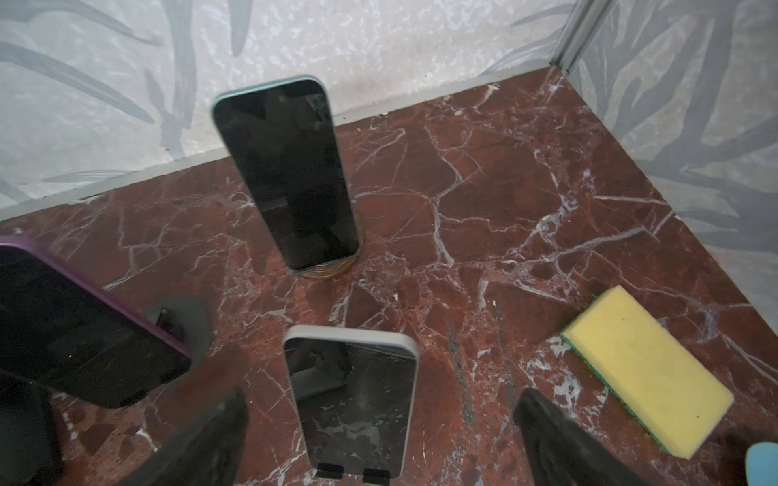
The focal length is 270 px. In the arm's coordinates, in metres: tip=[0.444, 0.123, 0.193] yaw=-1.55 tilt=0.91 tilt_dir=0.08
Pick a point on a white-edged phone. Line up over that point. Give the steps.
White-edged phone: at (351, 400)
Where the gripper would land: (385, 394)
Offset right in the picture ≈ -0.020 m
Offset up in the picture ≈ -0.004 m
Picture right, in the arm's axes = (cos(yaw), sin(yaw)) = (cos(-1.55), sin(-1.55)) = (0.021, -1.000)
Picture up, in the arm's axes = (-sin(yaw), cos(yaw)) = (1.000, 0.021)
Move = offset right · picture right + offset up · picture up = -0.020 · (0.021, -1.000) + (-0.004) · (1.000, 0.021) = (-0.004, 0.020) m
Goal = tip + move = (0.444, 0.123) + (-0.004, 0.020) = (0.440, 0.143) m
Distance to move = √((-0.004)² + 0.020²) = 0.02040 m
Lined up to begin with (within 0.02 m)? 0.02040 ≥ 0.02, so no
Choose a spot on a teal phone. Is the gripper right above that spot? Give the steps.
Teal phone: at (290, 172)
Where the gripper would land: (385, 394)
Offset right in the picture ≈ -0.065 m
Offset up in the picture ≈ 0.133 m
Picture right, in the arm's axes = (cos(yaw), sin(yaw)) = (cos(-1.55), sin(-1.55)) = (0.021, -1.000)
Picture up, in the arm's axes = (-sin(yaw), cos(yaw)) = (1.000, 0.021)
Move = offset right · picture right + offset up · picture up = -0.065 · (0.021, -1.000) + 0.133 · (1.000, 0.021) = (0.132, 0.068) m
Goal = tip + move = (0.444, 0.123) + (0.132, 0.068) = (0.576, 0.191) m
Distance to move = √(0.132² + 0.068²) = 0.148 m
Lined up (within 0.02 m)? 0.148 ≥ 0.02, so no
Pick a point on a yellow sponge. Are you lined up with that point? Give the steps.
Yellow sponge: at (648, 373)
Where the gripper would land: (385, 394)
Offset right in the picture ≈ 0.225 m
Offset up in the picture ≈ 0.010 m
Picture right, in the arm's axes = (cos(yaw), sin(yaw)) = (cos(-1.55), sin(-1.55)) = (0.021, -1.000)
Picture up, in the arm's axes = (-sin(yaw), cos(yaw)) = (1.000, 0.021)
Move = offset right · picture right + offset up · picture up = 0.225 · (0.021, -1.000) + 0.010 · (1.000, 0.021) = (0.015, -0.225) m
Goal = tip + move = (0.444, 0.123) + (0.015, -0.225) = (0.459, -0.102) m
Distance to move = √(0.015² + (-0.225)²) = 0.225 m
Lined up (within 0.02 m)? 0.225 ≥ 0.02, so no
